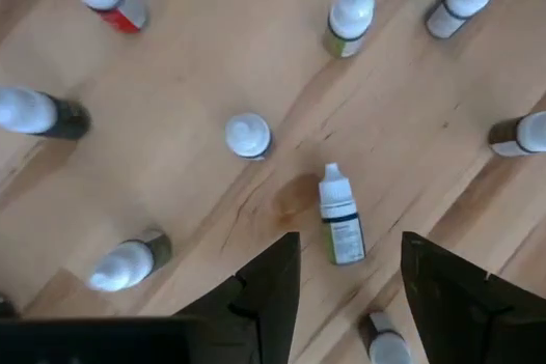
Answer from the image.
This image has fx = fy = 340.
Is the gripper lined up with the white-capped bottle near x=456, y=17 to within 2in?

no

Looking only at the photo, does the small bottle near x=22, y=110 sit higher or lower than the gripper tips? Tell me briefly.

The small bottle near x=22, y=110 is higher in the photo.

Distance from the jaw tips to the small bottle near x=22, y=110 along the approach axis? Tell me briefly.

Roughly 1.3in.

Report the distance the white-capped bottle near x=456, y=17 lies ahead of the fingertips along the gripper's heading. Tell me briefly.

The white-capped bottle near x=456, y=17 is 2.9in ahead.

